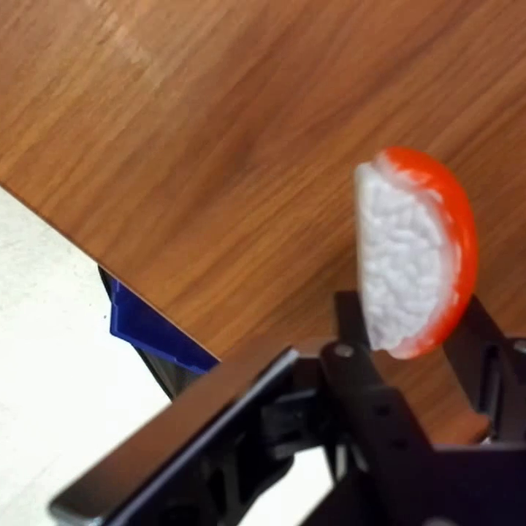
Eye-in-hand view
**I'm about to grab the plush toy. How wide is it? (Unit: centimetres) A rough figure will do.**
3

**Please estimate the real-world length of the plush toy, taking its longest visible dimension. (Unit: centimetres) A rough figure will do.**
6

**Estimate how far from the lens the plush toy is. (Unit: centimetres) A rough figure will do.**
14

